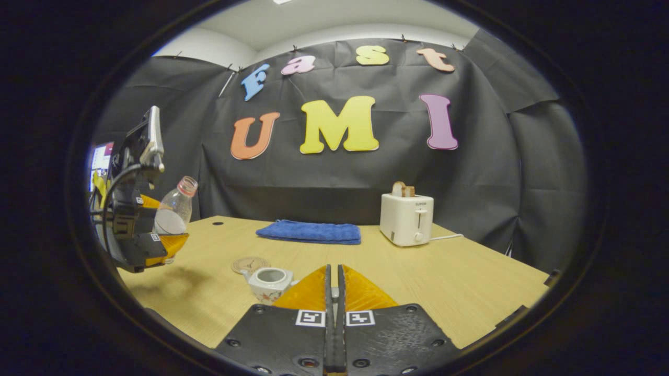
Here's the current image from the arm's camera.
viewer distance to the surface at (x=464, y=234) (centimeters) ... 58
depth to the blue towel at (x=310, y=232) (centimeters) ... 55
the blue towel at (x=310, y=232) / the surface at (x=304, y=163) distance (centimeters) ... 37
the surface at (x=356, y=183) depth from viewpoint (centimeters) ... 69
